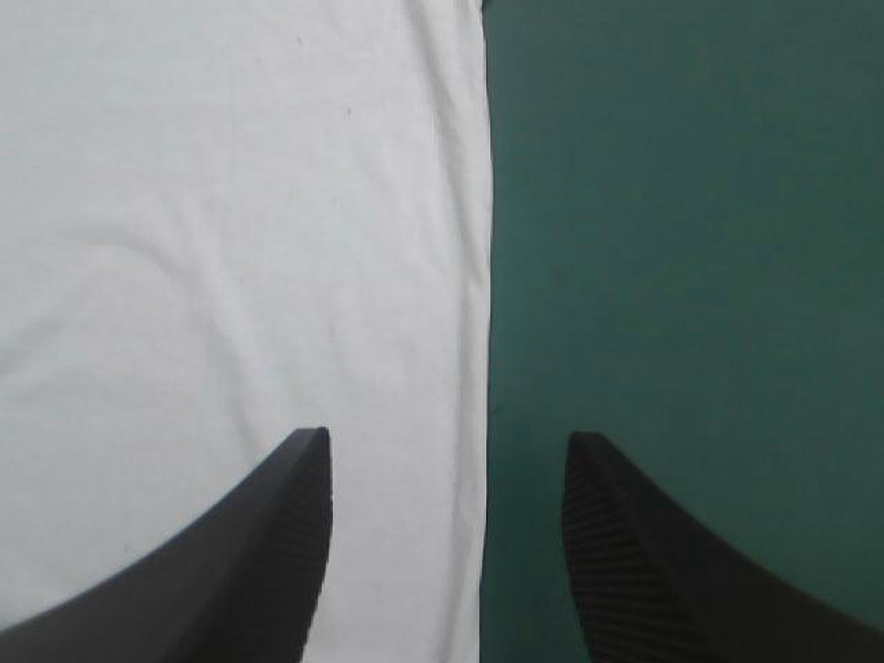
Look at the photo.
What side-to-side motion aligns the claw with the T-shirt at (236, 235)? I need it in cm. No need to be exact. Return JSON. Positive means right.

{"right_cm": -11}

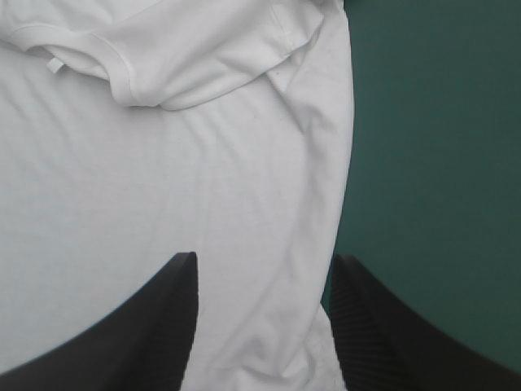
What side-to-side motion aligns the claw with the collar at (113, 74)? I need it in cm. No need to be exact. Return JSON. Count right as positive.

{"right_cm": -14}

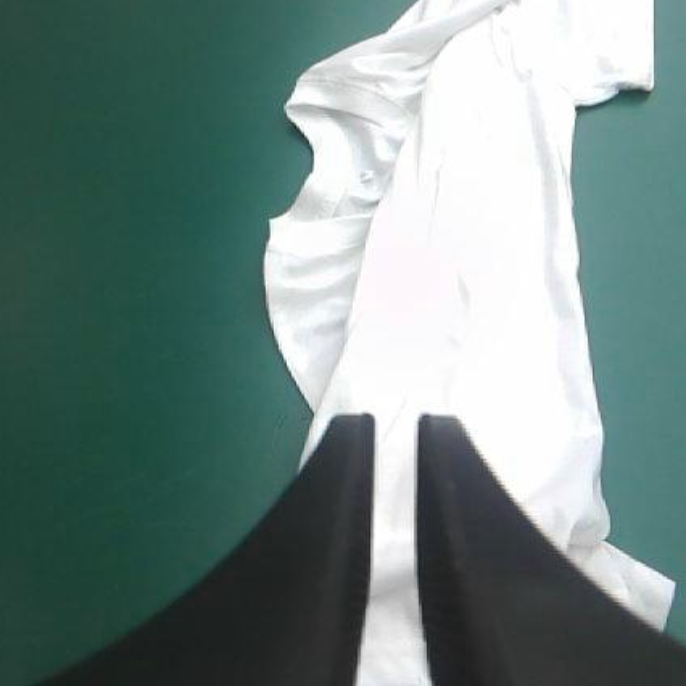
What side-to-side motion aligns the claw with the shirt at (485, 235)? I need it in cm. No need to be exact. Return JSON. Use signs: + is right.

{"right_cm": 6}

